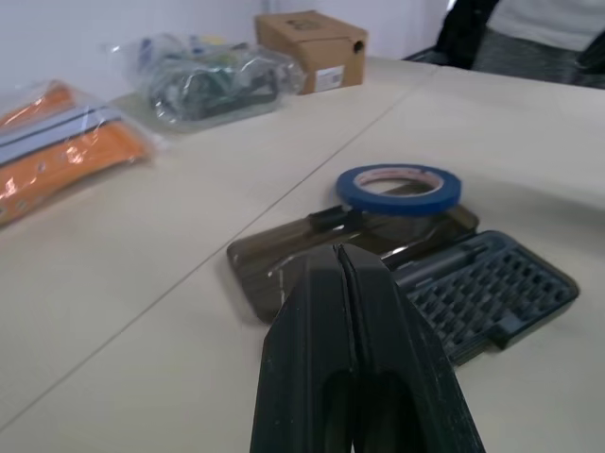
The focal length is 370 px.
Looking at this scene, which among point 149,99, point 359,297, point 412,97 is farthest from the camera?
point 412,97

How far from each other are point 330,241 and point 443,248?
86 mm

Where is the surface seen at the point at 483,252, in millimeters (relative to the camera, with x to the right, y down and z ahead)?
(132, 17, 269)

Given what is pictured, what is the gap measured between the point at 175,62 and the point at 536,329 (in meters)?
0.475

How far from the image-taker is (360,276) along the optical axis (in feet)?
0.239

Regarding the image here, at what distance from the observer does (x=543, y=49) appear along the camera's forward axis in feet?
2.774

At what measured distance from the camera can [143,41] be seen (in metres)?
0.562

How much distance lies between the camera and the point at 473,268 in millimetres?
257

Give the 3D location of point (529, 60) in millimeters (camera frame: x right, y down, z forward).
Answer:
(530, -392, 852)

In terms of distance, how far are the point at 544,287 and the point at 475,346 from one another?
0.238 feet

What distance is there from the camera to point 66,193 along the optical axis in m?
0.367

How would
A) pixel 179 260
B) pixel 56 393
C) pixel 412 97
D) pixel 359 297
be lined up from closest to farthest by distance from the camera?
pixel 359 297
pixel 56 393
pixel 179 260
pixel 412 97

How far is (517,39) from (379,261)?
102.7 cm

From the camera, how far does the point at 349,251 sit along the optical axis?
0.270 ft

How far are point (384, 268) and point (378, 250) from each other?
0.214 meters

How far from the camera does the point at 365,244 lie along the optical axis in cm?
29.4

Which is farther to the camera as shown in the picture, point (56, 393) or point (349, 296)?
point (56, 393)

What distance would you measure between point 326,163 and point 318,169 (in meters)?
0.016

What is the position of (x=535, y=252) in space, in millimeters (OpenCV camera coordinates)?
(185, 19, 291)

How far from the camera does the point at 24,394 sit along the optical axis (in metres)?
0.207

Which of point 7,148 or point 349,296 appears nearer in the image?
point 349,296

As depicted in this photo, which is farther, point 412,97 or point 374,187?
point 412,97

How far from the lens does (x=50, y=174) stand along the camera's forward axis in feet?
1.111
